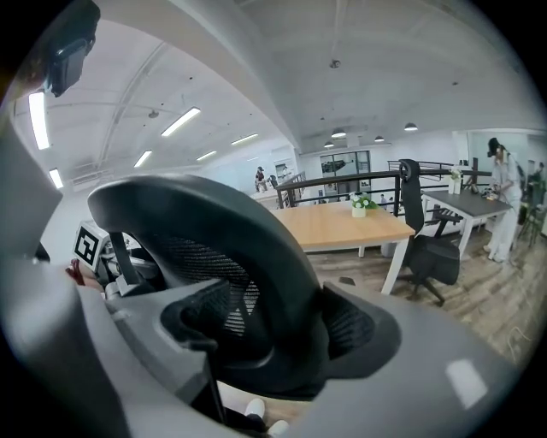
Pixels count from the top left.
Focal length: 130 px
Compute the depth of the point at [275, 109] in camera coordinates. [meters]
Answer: 1.65
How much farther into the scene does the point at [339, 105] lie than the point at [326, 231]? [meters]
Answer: 2.60
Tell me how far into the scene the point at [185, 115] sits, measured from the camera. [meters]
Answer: 1.88
